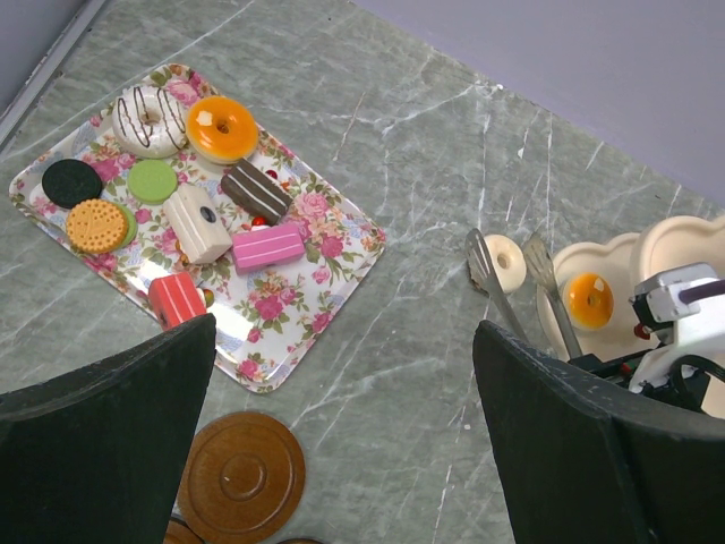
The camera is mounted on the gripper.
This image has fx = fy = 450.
Left/right direction to push the floral tray at x=273, y=312 to the white doughnut at x=150, y=129: left.
The vertical direction in the picture that takes the white doughnut at x=150, y=129 to the floral tray at x=273, y=312 is down.
In image terms, the vertical direction the floral tray at x=273, y=312 must move to reach the orange doughnut at x=222, y=133 is up.
